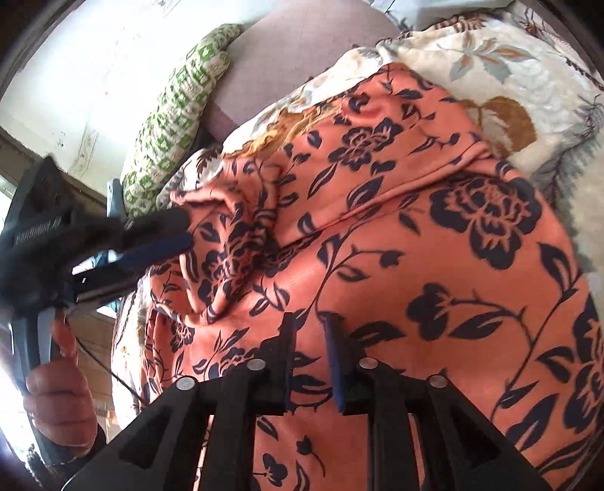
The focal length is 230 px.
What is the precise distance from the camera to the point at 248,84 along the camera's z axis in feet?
1.33

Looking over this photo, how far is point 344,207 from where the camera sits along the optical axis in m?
0.16

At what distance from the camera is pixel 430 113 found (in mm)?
139

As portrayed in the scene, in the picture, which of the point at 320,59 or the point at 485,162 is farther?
the point at 320,59

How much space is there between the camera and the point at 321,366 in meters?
0.12

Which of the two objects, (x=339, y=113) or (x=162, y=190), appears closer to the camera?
(x=339, y=113)

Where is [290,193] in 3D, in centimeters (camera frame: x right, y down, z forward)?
(-1.4, -6.0, 21.3)

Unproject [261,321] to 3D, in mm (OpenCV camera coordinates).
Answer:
(-33, 48, 168)

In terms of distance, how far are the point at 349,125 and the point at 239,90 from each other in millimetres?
377

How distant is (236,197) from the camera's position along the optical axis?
0.637ft

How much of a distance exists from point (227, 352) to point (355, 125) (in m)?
0.24

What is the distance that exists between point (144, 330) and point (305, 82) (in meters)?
0.58

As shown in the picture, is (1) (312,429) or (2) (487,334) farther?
(1) (312,429)

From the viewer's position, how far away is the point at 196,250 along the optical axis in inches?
8.62

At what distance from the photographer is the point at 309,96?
32.7 centimetres

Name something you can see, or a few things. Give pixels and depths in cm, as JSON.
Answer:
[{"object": "green patterned pillow", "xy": [177, 113], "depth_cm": 39.7}]

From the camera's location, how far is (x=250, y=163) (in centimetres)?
23.3

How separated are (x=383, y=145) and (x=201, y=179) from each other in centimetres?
41.0
